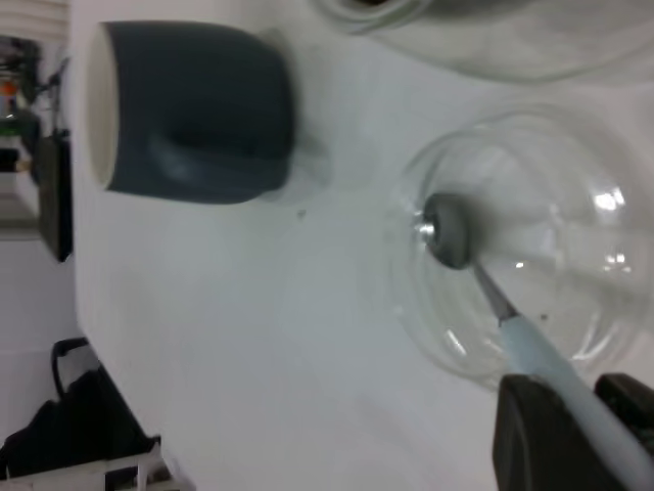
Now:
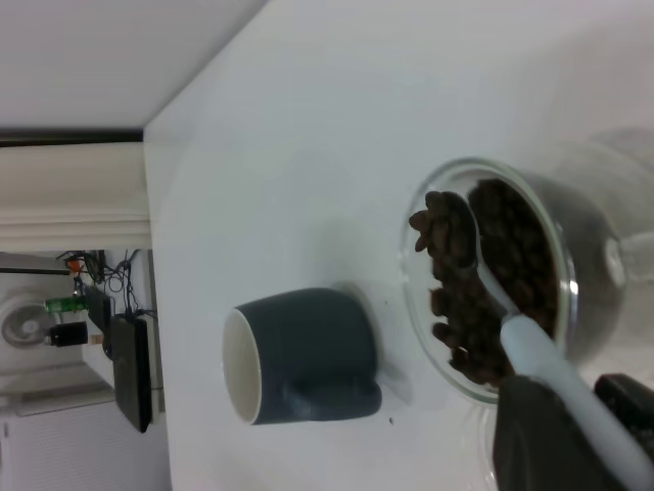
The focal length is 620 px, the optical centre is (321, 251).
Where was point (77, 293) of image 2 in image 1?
[10, 116]
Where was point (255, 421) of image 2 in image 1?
[113, 184]
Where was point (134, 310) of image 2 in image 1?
[60, 130]
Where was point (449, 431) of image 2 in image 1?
[370, 217]
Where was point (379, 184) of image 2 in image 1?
out of view
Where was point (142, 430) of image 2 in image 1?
[61, 259]
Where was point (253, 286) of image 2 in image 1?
hidden
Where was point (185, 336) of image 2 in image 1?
hidden
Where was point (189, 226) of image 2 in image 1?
out of view
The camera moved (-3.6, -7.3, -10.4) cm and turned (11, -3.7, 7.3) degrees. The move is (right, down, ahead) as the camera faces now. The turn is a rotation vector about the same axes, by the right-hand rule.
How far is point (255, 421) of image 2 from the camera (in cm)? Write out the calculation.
In image 1: (113, 184)
Lens distortion: small
Without the rotation = (113, 184) rotated by (-11, 3.7, -7.3) degrees = (157, 327)
Parallax in x = 157 - 255 = -98 px
Pixels from centre = 157 - 321 = -164 px
Depth = (focal length · move right - pixels from centre · move ahead) / parallax = (620 · (-3.6) - (-164) · (-10.4)) / (-98) = (-2232 - 1705.6) / (-98) = -3937.6 / (-98) = 40.2 cm
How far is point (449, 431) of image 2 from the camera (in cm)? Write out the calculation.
In image 1: (370, 217)
Lens distortion: small
Without the rotation = (370, 217) rotated by (-11, 3.7, -7.3) degrees = (414, 328)
Parallax in y = 328 - 431 = -103 px
Pixels from centre = 328 - 251 = 77 px
Depth = (focal length · move down - pixels from centre · move ahead) / parallax = (620 · (-7.3) - 77 · (-10.4)) / (-103) = (-4526 - (-800.8)) / (-103) = -3725.2 / (-103) = 36.2 cm
